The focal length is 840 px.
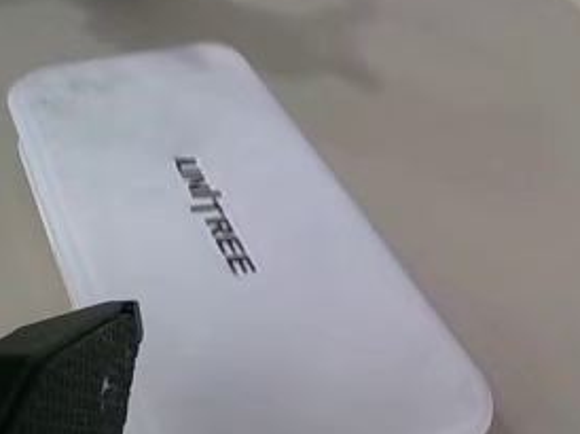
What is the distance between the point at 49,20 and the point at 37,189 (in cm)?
15.0

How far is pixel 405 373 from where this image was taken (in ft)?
0.65

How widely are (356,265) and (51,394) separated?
155 mm

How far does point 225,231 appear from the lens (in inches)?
9.19

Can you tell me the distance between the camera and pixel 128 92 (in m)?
0.28

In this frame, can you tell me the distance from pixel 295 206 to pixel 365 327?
48mm

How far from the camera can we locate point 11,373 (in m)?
0.07

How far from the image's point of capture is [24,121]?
27.0cm

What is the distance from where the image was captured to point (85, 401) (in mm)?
84

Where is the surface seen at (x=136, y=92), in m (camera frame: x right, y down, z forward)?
(-0.050, -0.041, 0.282)

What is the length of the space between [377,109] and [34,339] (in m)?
0.27

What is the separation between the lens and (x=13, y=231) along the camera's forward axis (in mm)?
275

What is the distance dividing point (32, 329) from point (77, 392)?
1.2 centimetres

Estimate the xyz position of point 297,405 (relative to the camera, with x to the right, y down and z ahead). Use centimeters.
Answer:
(0.2, 4.3, 19.0)

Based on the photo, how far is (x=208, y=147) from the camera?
26.1 cm

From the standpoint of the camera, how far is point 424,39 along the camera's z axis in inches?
15.24

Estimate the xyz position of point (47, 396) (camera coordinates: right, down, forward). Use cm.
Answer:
(-2.1, 1.6, 7.4)
